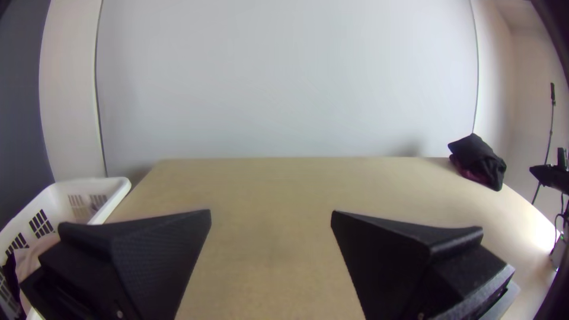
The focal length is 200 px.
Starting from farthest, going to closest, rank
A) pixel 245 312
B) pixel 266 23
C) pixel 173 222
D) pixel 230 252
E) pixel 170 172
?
pixel 266 23, pixel 170 172, pixel 230 252, pixel 245 312, pixel 173 222

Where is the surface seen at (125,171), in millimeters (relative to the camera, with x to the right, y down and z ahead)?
(-587, 31, 679)

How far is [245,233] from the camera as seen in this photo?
0.935 ft

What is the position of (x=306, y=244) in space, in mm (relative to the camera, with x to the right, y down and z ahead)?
(50, 112, 266)

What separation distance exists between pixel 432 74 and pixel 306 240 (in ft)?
2.896

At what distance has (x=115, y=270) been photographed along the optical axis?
1.49 inches

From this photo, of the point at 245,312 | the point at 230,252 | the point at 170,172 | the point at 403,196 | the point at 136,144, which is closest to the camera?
the point at 245,312

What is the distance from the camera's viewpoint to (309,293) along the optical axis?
7.50 inches

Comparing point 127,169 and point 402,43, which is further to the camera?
point 127,169

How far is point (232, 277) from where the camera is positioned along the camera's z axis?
0.693 feet

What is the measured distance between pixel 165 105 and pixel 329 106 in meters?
0.553

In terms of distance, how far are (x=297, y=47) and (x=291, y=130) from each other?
0.276 m

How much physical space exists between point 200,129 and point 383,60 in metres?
0.696

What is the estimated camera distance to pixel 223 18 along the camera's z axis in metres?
0.503

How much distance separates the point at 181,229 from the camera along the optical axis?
2.97 inches

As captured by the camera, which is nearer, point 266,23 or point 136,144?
point 266,23

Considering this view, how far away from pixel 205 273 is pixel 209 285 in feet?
0.066

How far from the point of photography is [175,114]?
0.616 m

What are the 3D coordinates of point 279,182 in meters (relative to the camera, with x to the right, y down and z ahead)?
(0.020, 0.039, 0.433)

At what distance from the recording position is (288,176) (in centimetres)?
46.0

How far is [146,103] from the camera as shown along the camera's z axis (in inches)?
23.14

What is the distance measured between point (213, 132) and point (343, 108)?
0.447 metres

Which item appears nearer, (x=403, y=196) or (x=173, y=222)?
(x=173, y=222)
